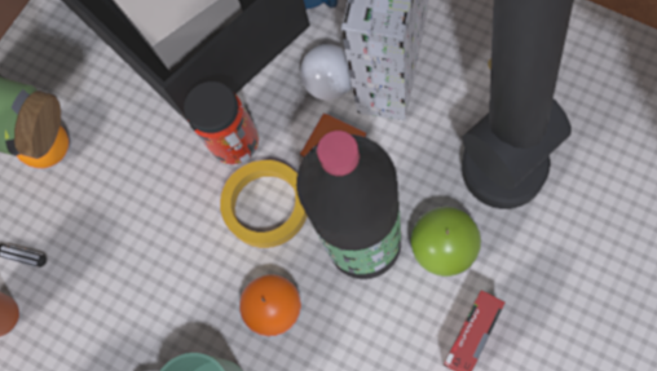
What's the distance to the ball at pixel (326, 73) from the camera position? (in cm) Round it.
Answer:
Looks like 83 cm.
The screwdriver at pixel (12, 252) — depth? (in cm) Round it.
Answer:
85 cm.
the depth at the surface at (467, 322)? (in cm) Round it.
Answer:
Somewhere near 71 cm.
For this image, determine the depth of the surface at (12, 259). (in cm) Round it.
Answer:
About 85 cm from the camera.
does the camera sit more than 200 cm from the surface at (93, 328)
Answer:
no
